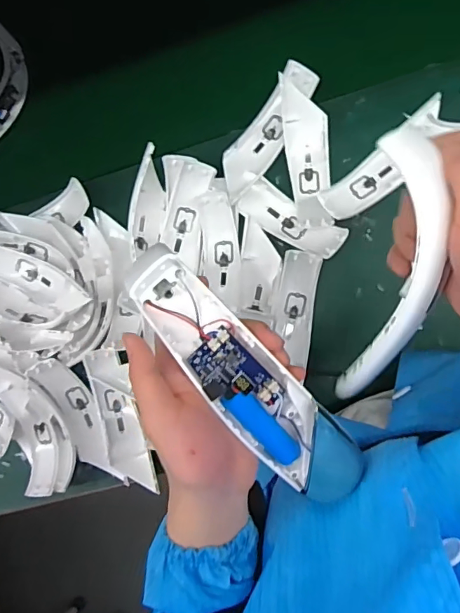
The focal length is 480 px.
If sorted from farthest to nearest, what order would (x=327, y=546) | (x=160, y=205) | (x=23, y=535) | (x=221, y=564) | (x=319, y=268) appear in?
(x=23, y=535) > (x=160, y=205) > (x=319, y=268) > (x=327, y=546) > (x=221, y=564)

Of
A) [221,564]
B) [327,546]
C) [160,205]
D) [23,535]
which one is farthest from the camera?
[23,535]

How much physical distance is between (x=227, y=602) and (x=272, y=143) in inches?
19.41

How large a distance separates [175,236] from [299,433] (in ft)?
1.13

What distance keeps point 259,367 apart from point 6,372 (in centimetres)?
42.1

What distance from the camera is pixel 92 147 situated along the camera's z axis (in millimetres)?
998

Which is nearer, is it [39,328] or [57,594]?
[39,328]

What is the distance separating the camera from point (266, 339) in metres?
0.30

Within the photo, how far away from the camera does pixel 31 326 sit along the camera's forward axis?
58.6 cm

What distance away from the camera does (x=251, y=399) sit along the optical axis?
12.19 inches

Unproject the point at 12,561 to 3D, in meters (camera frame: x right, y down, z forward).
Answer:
(-0.631, 0.739, 1.390)

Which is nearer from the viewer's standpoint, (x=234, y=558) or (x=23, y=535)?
(x=234, y=558)

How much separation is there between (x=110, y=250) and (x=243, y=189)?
18.4 cm

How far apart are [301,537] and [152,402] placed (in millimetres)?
141

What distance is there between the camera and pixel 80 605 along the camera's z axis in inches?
56.38

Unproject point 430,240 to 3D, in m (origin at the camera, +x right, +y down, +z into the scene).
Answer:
(0.114, -0.037, 0.271)

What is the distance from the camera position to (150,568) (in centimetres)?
30.6

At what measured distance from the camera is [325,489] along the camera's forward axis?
0.33 metres

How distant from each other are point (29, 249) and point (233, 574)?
474 mm

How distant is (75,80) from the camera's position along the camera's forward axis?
0.90 m

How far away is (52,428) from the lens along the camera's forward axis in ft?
1.95

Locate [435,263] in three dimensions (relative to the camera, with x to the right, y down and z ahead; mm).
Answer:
(119, -25, 278)

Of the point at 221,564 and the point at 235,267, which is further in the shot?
the point at 235,267
